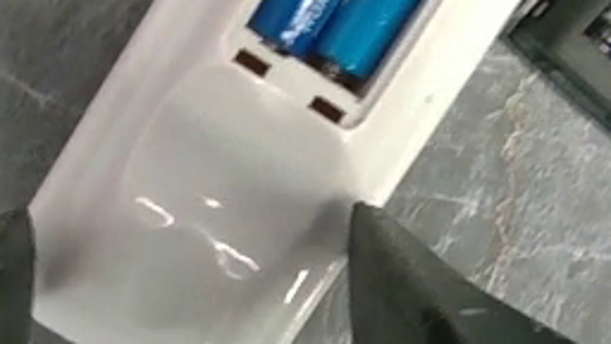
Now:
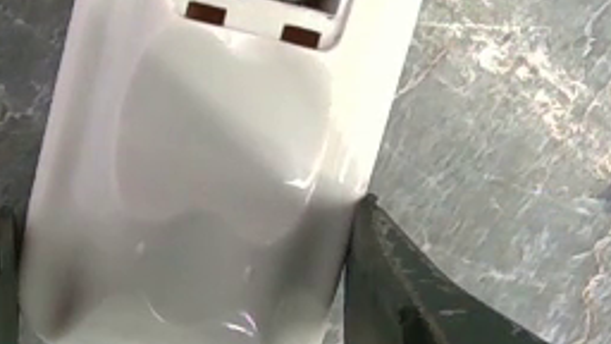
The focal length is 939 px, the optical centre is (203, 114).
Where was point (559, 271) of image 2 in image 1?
[475, 132]
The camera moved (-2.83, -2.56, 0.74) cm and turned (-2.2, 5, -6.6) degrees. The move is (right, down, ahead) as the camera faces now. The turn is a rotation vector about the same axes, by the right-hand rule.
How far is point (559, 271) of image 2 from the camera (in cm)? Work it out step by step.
In image 1: (475, 132)
Lens distortion: small
Corrected for the turn = (475, 132) rotated by (2.2, -5, 6.6) degrees = (386, 122)
Shift in x = 386 - 559 = -173 px
Pixels from centre = 386 - 203 = 183 px
Depth = (focal length * move right - pixels from centre * move ahead) / shift = (939 * (-2.83) - 183 * 0.74) / (-173) = (-2657.37 - 135.42) / (-173) = -2792.79 / (-173) = 16.1 cm
